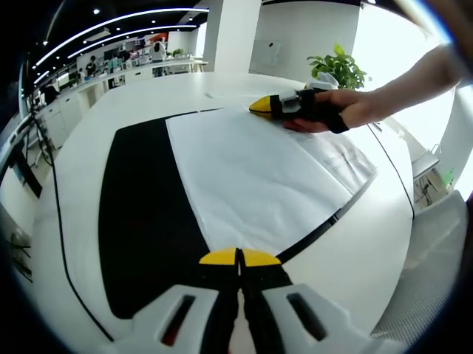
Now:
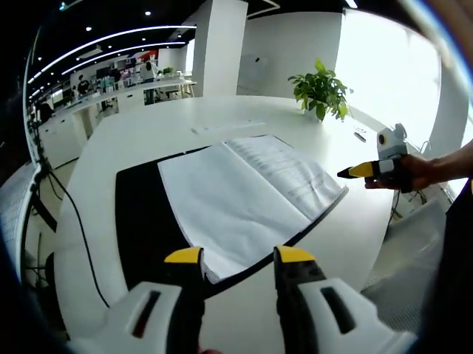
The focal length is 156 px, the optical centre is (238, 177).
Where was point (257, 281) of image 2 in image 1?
[297, 271]
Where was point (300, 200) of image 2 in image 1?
[337, 171]
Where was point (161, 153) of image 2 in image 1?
[170, 112]
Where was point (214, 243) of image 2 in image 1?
[234, 214]
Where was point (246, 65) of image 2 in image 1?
[259, 49]
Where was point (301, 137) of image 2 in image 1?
hidden
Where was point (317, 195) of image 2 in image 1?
[353, 169]
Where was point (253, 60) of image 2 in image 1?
[267, 44]
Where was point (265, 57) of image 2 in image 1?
[279, 42]
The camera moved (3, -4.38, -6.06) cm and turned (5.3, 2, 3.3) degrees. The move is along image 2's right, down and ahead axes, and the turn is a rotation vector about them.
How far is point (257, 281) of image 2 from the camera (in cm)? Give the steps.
Same point in image 1: (297, 271)
Lens distortion: too large to triangulate
Depth by eye ≈ 16.9 cm
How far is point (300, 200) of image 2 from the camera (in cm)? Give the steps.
Same point in image 1: (337, 171)
Lens distortion: too large to triangulate
Depth by eye ≈ 27.9 cm
